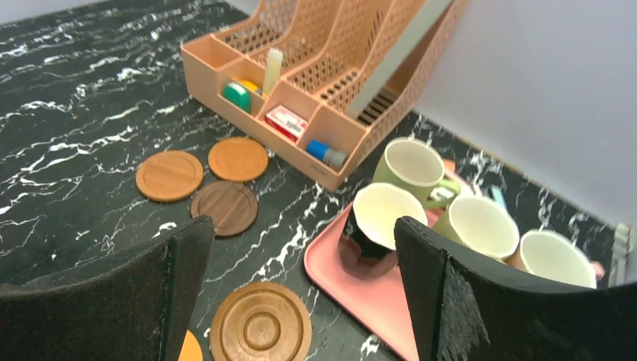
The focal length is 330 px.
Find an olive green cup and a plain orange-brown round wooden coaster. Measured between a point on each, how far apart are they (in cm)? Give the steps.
Olive green cup: pixel (410, 168), depth ≈ 45.1 cm
Plain orange-brown round wooden coaster: pixel (169, 177), depth ≈ 45.8 cm
Offset in the image plane ≈ 33.8 cm
Depth offset = 45.8 - 45.1 = 0.7 cm
Straight-line distance = sqrt(offset in the image plane^2 + depth offset^2) = sqrt(33.8^2 + 0.7^2) = 33.8 cm
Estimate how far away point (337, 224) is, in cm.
46.0
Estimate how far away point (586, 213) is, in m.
0.572
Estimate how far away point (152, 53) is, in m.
0.636
